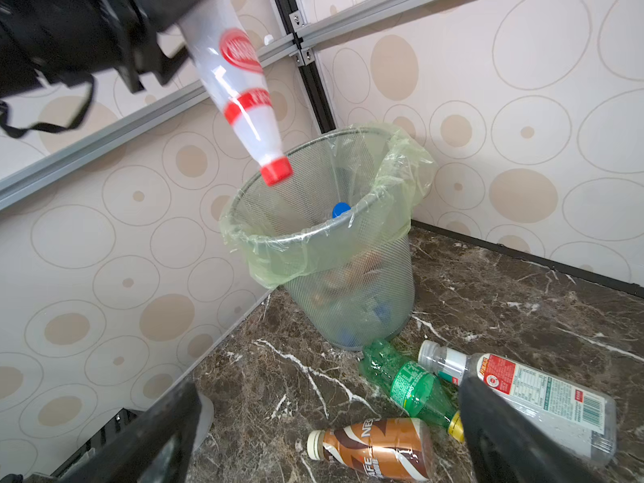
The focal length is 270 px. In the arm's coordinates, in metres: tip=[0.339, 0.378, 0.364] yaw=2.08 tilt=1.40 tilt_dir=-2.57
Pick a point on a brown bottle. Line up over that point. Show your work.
Brown bottle: pixel (373, 448)
Where the gripper would land: below the picture
Offset right in the picture ≈ -0.045 m
Offset up in the picture ≈ 0.074 m
Picture right, in the arm's axes = (cos(yaw), sin(yaw)) = (cos(2.08), sin(2.08)) = (-0.487, 0.873)
Picture up, in the arm's axes = (-sin(yaw), cos(yaw)) = (-0.873, -0.487)
Move = offset right × picture right + offset up × picture up = -0.045 × (-0.487, 0.873) + 0.074 × (-0.873, -0.487) = (-0.043, -0.075) m
Goal = tip + move = (0.339, 0.378) + (-0.043, -0.075) = (0.296, 0.303) m
Length of the move = √((-0.043)² + (-0.075)²) = 0.086 m
Lined up before moving (within 0.02 m)? 0.086 ≥ 0.02, so no
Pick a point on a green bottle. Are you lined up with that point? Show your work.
Green bottle: pixel (407, 386)
Where the gripper would land: below the picture
Offset right in the picture ≈ 0.010 m
Offset up in the picture ≈ 0.132 m
Picture right, in the arm's axes = (cos(yaw), sin(yaw)) = (cos(2.08), sin(2.08)) = (-0.487, 0.873)
Picture up, in the arm's axes = (-sin(yaw), cos(yaw)) = (-0.873, -0.487)
Move = offset right × picture right + offset up × picture up = 0.010 × (-0.487, 0.873) + 0.132 × (-0.873, -0.487) = (-0.120, -0.056) m
Goal = tip + move = (0.339, 0.378) + (-0.120, -0.056) = (0.219, 0.322) m
Length of the move = √((-0.120)² + (-0.056)²) = 0.132 m
Lined up (within 0.02 m)? 0.132 ≥ 0.02, so no
